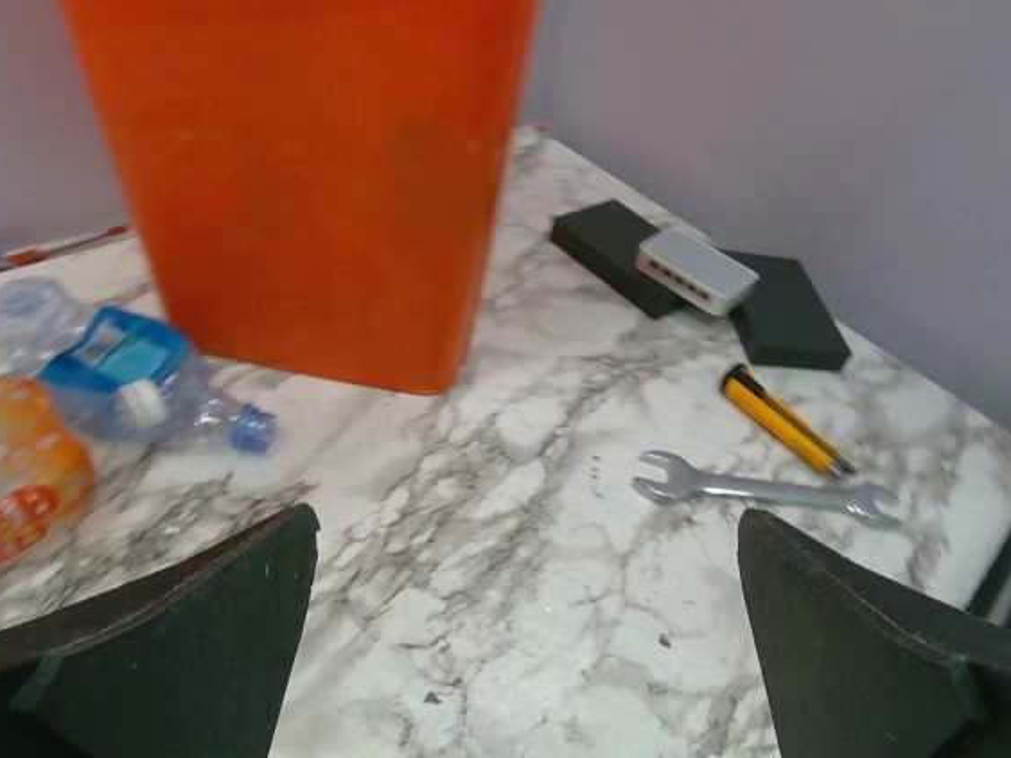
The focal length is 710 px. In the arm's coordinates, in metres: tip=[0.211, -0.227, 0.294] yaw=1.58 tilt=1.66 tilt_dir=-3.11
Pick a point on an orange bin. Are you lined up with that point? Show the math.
Orange bin: at (311, 144)
Where the gripper would land if it went straight down: below the image
Error right in the image ~ -0.124 m
Error up in the image ~ 0.314 m
Image right, in the arm's axes = (cos(yaw), sin(yaw)) = (cos(1.58), sin(1.58)) = (-0.009, 1.000)
Image up, in the arm's axes = (-sin(yaw), cos(yaw)) = (-1.000, -0.009)
Move = error right * image right + error up * image up = -0.124 * (-0.009, 1.000) + 0.314 * (-1.000, -0.009) = (-0.313, -0.127) m
New position = tip + move = (0.211, -0.227) + (-0.313, -0.127) = (-0.102, -0.354) m
Length of the move = sqrt((-0.313)**2 + (-0.127)**2) = 0.338 m
Lined up (within 0.02 m)? 0.338 >= 0.02, so no
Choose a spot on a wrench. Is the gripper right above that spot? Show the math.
Wrench: at (686, 482)
Where the gripper would land if it went straight down: below the image
Error right in the image ~ 0.164 m
Error up in the image ~ 0.270 m
Image right, in the arm's axes = (cos(yaw), sin(yaw)) = (cos(1.58), sin(1.58)) = (-0.009, 1.000)
Image up, in the arm's axes = (-sin(yaw), cos(yaw)) = (-1.000, -0.009)
Move = error right * image right + error up * image up = 0.164 * (-0.009, 1.000) + 0.270 * (-1.000, -0.009) = (-0.271, 0.162) m
New position = tip + move = (0.211, -0.227) + (-0.271, 0.162) = (-0.060, -0.065) m
Length of the move = sqrt((-0.271)**2 + 0.162**2) = 0.316 m
Lined up (within 0.02 m)? 0.316 >= 0.02, so no
